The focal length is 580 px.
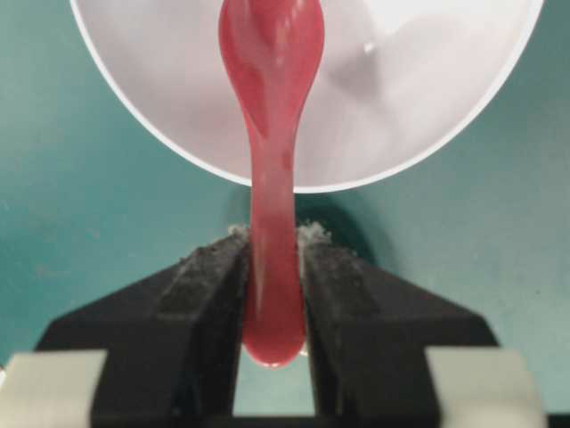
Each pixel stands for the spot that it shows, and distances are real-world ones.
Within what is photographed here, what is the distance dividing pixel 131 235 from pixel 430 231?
0.551 feet

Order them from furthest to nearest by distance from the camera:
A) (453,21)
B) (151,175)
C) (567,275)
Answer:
1. (151,175)
2. (567,275)
3. (453,21)

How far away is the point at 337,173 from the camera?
22.2cm

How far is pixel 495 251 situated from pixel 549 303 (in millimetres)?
37

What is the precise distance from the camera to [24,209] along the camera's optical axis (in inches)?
13.85

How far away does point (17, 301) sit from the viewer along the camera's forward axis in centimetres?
38.5

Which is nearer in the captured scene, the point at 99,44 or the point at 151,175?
the point at 99,44

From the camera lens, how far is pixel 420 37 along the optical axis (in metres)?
0.227

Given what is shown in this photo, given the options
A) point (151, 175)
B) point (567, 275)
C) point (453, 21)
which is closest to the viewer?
point (453, 21)

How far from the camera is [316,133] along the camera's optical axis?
0.787 ft

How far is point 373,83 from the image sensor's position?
0.238 m

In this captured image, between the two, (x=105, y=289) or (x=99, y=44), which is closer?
(x=99, y=44)

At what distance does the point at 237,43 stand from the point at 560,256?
0.595ft

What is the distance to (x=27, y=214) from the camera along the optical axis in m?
0.353

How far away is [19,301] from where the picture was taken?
384mm

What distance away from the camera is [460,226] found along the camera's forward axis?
272mm

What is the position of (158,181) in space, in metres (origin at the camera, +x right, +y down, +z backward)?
(-0.067, -0.022, -0.314)

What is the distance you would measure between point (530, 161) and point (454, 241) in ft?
0.164

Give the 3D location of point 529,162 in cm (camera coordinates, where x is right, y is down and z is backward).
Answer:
(10.8, -2.6, -25.2)

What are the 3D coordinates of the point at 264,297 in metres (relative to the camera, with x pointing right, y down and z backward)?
(-0.004, 0.020, -0.156)

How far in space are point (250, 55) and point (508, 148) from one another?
0.136m

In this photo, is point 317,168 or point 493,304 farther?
point 493,304

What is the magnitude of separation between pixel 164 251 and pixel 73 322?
0.814 feet
